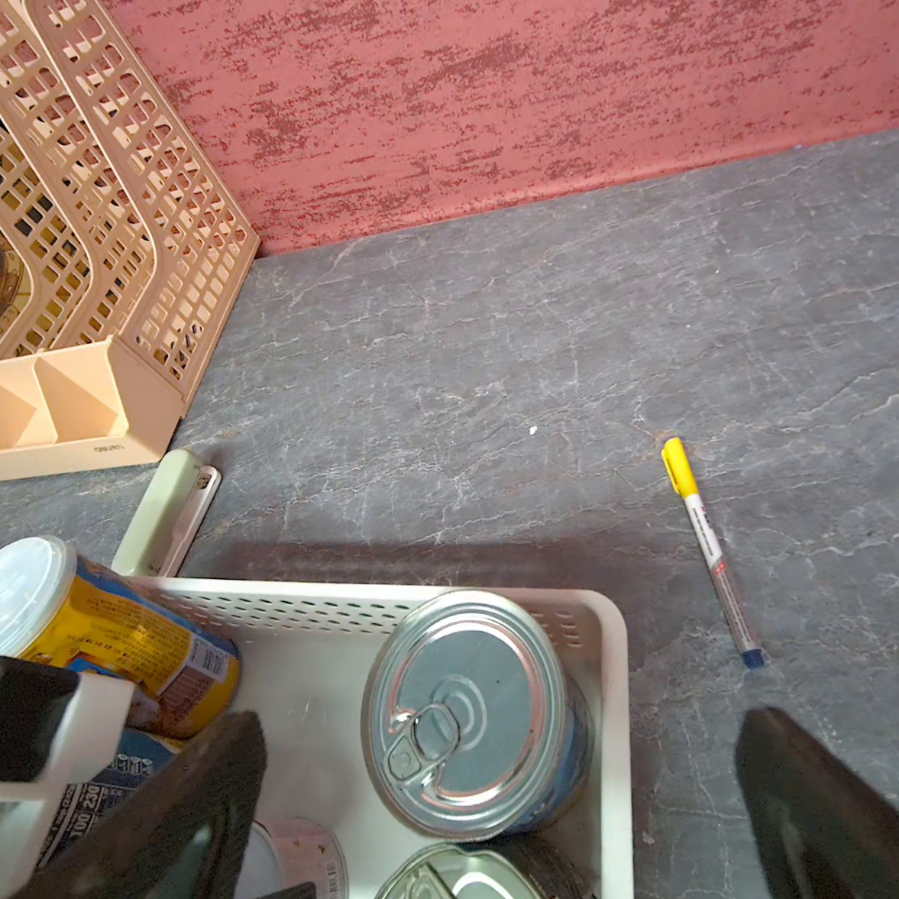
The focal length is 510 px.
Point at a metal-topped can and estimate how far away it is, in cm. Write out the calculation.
Pixel: (478, 736)
Edge pixels: (373, 780), (561, 667)
Apparent size = √((561 - 373)² + (780 - 667)²) = 219 px
Real size ≈ 8.4 cm
Distance = focal length × real size / apparent size = 510 × 8.4 / 219 = 19.6 cm
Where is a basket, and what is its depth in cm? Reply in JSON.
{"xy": [325, 657], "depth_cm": 34.7}
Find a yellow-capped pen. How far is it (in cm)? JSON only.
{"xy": [677, 463], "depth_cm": 34.7}
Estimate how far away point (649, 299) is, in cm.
44.3
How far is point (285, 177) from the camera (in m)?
0.595
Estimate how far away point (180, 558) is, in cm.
41.9
